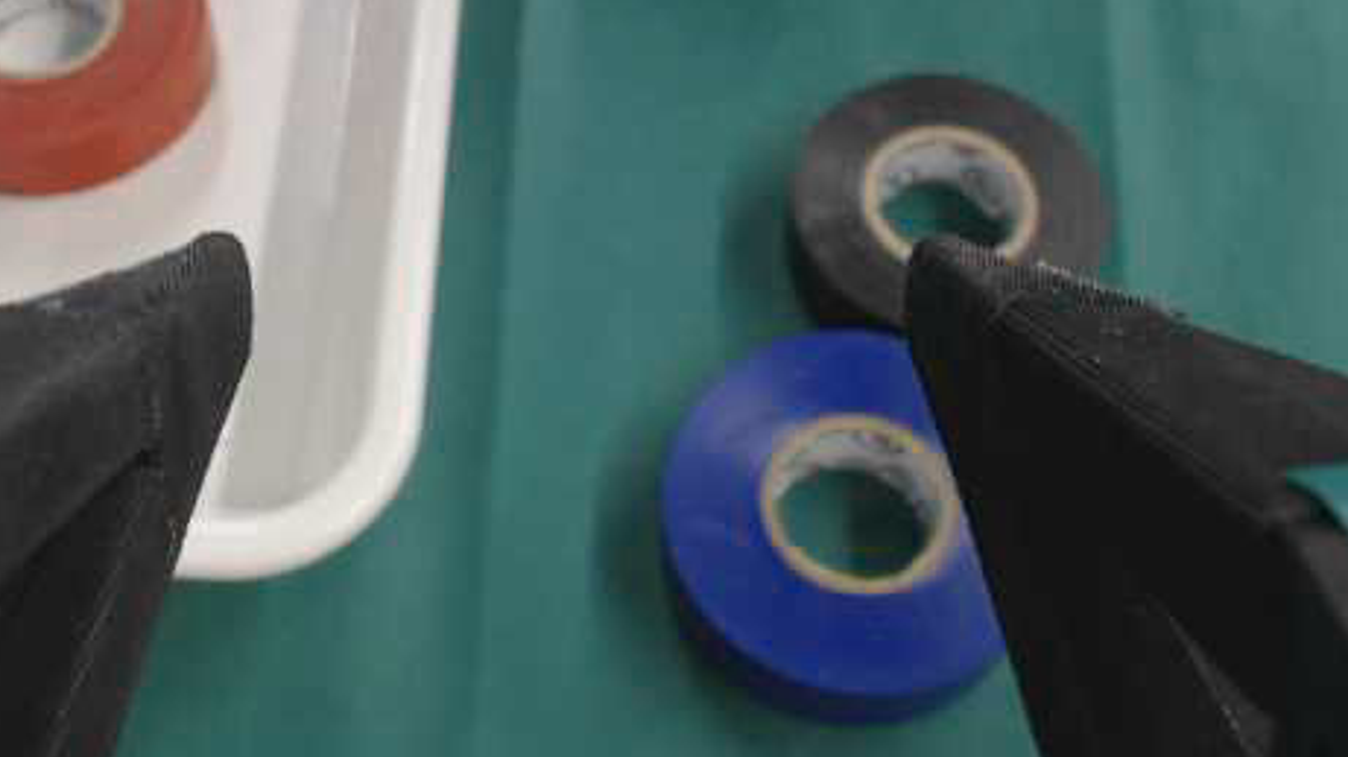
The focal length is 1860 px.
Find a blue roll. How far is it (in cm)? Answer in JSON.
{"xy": [828, 644], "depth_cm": 33.9}
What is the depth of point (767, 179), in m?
0.418
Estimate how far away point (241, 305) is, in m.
0.166
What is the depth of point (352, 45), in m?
0.435
